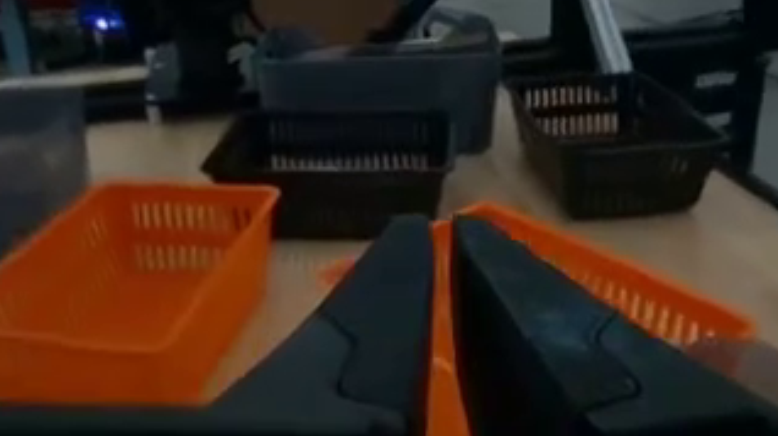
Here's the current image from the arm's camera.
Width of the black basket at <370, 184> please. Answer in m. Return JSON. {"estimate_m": 0.147}
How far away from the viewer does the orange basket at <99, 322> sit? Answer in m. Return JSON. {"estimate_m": 0.439}
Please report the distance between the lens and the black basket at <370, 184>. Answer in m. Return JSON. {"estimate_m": 0.495}
